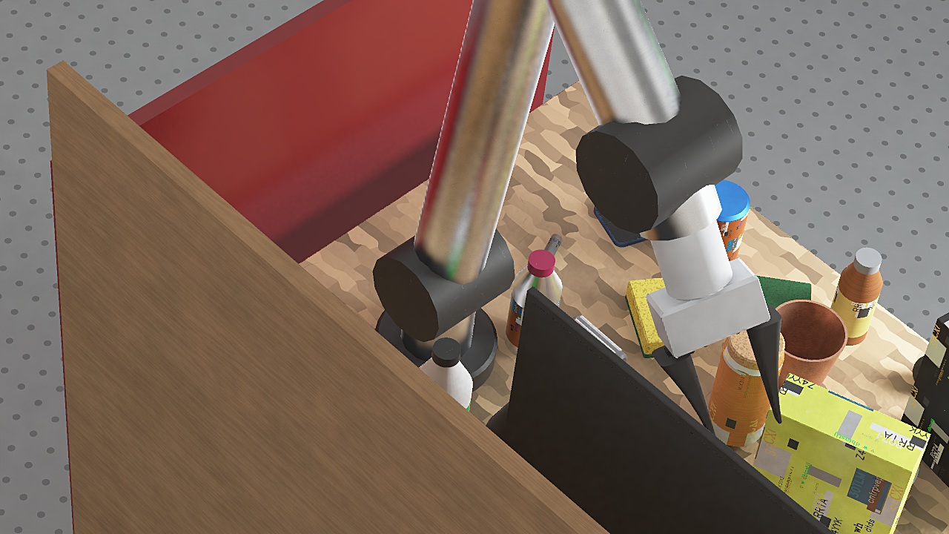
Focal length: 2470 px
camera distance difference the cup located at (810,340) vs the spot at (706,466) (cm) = 69
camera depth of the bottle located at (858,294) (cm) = 282
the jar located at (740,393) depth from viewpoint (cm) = 270
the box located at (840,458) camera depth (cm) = 255
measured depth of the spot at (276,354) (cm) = 228
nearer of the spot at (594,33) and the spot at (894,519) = spot at (594,33)
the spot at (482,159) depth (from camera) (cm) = 249
